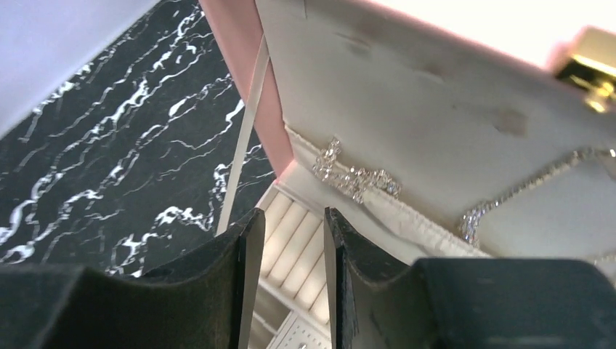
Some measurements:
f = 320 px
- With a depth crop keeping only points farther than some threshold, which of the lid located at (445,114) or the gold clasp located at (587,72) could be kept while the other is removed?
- the lid
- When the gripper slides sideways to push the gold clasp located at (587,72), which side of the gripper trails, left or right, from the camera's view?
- left
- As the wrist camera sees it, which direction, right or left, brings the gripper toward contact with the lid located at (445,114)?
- right
